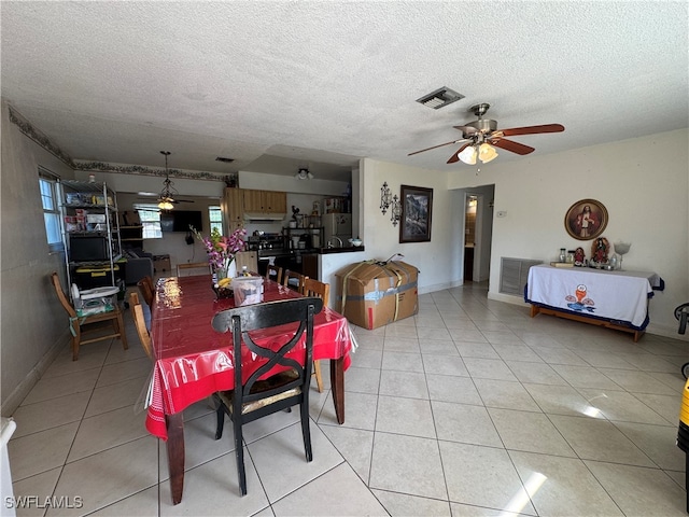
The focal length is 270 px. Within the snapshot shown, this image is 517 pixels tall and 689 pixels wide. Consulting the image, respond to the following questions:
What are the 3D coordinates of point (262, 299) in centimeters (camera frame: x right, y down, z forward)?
(-63, 32, 205)

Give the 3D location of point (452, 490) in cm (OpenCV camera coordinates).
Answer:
(56, 121, 139)

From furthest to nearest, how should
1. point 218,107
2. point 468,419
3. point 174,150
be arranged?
point 174,150
point 218,107
point 468,419

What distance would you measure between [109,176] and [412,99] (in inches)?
221

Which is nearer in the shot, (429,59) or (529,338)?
(429,59)

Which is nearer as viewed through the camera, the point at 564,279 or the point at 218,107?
the point at 218,107

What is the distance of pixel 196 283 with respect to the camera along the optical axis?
9.33 feet

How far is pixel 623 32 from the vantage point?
4.76ft

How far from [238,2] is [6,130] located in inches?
99.7

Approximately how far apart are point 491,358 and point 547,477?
1.38 metres

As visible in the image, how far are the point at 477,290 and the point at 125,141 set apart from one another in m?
6.48

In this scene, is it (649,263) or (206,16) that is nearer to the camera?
(206,16)

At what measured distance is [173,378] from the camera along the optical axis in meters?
1.22

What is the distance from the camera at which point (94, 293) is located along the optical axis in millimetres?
3025

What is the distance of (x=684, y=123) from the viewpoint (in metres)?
2.81

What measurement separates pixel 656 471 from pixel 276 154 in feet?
15.7

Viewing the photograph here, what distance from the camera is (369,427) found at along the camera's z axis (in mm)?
1835

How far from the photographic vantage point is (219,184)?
19.2 feet

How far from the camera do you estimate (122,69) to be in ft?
5.85

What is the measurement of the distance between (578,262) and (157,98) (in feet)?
17.3

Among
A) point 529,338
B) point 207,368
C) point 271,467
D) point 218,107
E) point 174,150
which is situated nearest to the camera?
point 207,368

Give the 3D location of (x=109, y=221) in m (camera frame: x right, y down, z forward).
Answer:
(-3.36, -0.53, 3.81)

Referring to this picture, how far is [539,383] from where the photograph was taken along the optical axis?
7.57 ft
